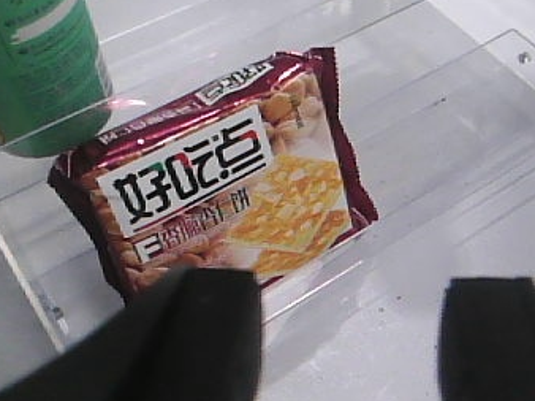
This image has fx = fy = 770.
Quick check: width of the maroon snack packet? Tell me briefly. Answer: Roughly 5.3 in.
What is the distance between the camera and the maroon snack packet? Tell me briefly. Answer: Depth: 14.8 in.
